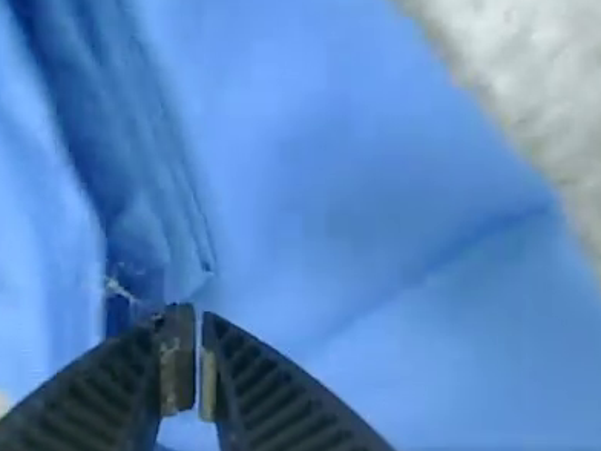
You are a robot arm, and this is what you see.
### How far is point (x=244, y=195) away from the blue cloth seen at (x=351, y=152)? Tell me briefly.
Looks like 2.6 centimetres.

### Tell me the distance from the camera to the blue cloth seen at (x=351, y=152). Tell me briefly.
Depth: 15.5 centimetres.

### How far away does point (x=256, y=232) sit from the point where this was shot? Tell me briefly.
Point (x=256, y=232) sits about 15.5 centimetres away.

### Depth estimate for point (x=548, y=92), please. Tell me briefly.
Around 15.2 centimetres.

